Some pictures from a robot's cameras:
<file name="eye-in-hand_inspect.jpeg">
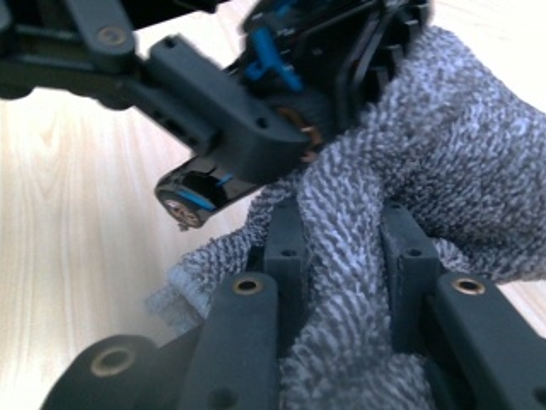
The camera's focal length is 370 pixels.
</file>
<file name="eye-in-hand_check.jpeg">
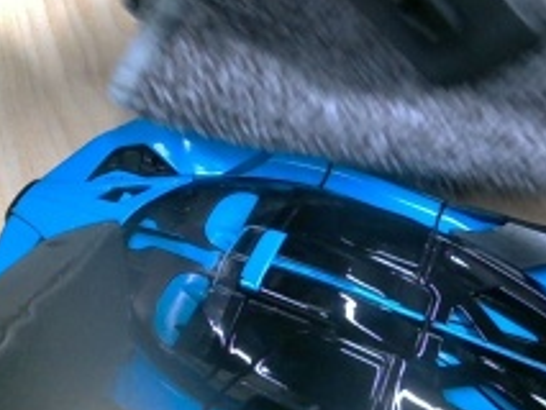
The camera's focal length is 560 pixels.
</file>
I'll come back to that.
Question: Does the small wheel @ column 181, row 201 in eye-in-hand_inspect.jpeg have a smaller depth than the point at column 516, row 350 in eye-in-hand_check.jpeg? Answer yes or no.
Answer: no

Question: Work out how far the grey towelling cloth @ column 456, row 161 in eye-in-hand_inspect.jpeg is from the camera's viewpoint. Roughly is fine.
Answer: roughly 9 cm

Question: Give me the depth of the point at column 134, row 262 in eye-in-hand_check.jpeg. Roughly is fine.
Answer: roughly 10 cm

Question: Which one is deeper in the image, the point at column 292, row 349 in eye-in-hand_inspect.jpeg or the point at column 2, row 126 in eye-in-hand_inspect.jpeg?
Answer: the point at column 2, row 126 in eye-in-hand_inspect.jpeg

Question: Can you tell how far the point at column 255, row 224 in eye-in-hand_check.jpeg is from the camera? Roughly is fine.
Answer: roughly 10 cm

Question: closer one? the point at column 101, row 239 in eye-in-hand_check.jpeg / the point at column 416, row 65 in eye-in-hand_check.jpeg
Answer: the point at column 101, row 239 in eye-in-hand_check.jpeg

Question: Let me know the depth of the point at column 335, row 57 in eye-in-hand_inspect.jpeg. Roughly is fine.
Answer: roughly 9 cm

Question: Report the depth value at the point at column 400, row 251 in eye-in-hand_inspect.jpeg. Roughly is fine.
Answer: roughly 7 cm

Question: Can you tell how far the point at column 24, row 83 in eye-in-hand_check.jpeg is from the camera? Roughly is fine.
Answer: roughly 17 cm

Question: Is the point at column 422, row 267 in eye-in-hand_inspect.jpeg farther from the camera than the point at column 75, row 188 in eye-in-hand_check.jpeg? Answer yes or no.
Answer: no

